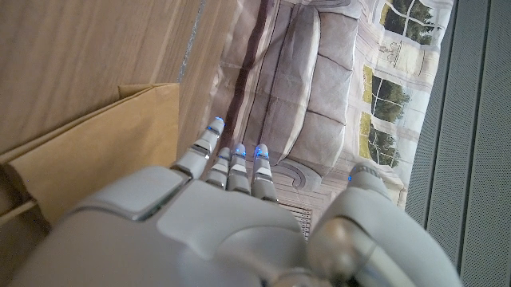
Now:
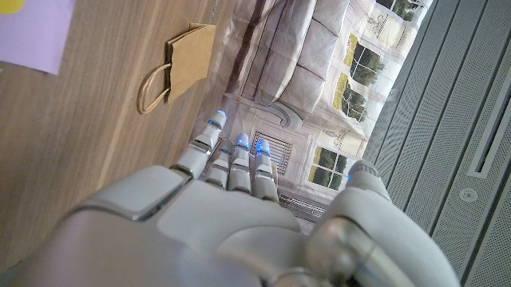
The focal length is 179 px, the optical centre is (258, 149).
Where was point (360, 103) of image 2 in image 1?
[389, 143]
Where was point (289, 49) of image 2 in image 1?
[295, 92]
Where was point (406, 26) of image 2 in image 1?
[425, 51]
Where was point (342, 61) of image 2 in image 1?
[360, 99]
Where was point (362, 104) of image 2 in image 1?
[391, 145]
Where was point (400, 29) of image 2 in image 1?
[419, 54]
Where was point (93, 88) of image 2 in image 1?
out of view
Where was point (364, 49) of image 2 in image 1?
[381, 80]
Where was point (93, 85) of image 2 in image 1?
out of view
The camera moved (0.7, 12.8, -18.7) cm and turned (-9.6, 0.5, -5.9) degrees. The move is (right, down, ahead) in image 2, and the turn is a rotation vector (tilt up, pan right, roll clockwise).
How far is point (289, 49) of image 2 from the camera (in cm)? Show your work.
Same point in image 1: (295, 92)
Lens distortion: small, but non-square pixels can throw off triangulation
Depth ≈ 70.9 cm
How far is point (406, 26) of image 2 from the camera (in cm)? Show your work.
Same point in image 1: (425, 51)
Lens distortion: small, but non-square pixels can throw off triangulation
Depth ≈ 85.3 cm
